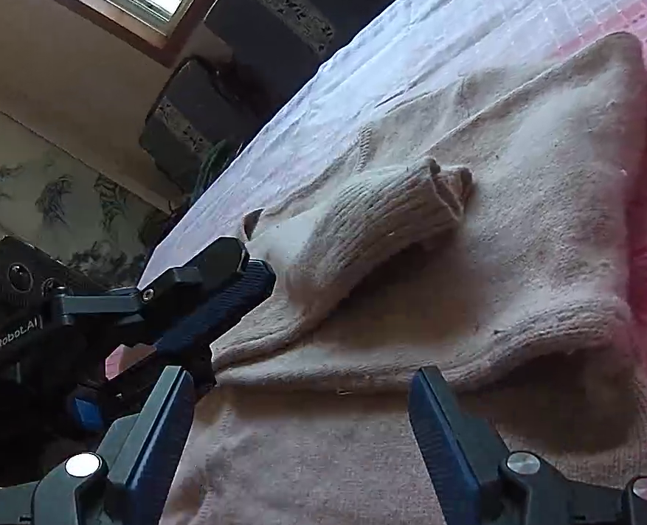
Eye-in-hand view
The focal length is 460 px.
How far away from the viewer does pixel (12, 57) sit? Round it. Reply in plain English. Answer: 1.7 m.
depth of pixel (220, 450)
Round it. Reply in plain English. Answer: 0.3 m or so.
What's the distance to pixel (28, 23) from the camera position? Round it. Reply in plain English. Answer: The camera is 1.6 m from pixel (28, 23).
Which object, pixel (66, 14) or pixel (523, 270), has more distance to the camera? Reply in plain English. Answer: Pixel (66, 14) is the more distant one.
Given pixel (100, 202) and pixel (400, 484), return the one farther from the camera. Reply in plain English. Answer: Probably pixel (100, 202).
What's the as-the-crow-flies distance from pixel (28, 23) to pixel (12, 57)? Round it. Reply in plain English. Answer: roughly 0.3 m
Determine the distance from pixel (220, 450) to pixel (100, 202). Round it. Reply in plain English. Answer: Estimated: 2.2 m.
